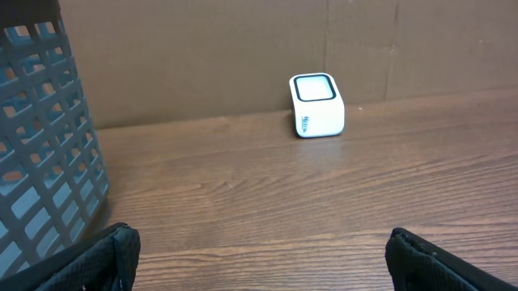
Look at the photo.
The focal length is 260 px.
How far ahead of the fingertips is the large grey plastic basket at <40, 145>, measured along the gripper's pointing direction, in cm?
roughly 13.1 cm
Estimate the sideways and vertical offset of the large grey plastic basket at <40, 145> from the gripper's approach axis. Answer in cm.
18.9 cm left; 2.7 cm down
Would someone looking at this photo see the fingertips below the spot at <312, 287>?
no
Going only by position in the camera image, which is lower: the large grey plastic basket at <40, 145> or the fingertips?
the fingertips
